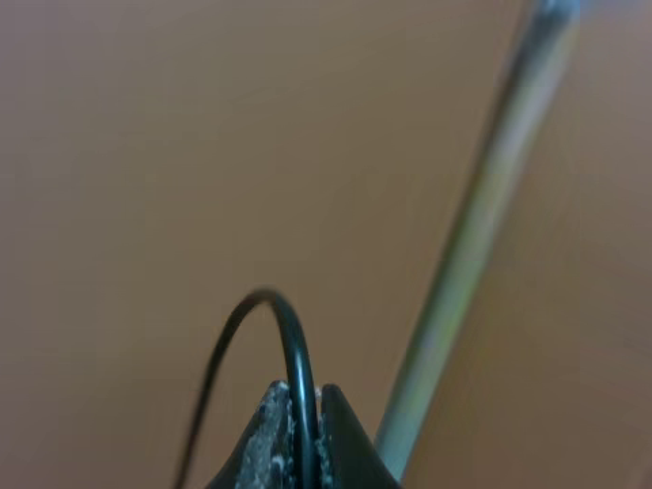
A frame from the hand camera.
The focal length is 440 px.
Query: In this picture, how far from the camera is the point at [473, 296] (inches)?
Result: 20 in.
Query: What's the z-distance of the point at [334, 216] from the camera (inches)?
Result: 15 in.
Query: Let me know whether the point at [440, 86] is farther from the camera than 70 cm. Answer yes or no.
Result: No.
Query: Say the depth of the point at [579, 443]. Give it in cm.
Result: 42 cm.
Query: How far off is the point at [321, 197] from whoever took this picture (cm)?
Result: 37 cm.
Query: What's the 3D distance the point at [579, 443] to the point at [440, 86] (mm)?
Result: 358 mm.
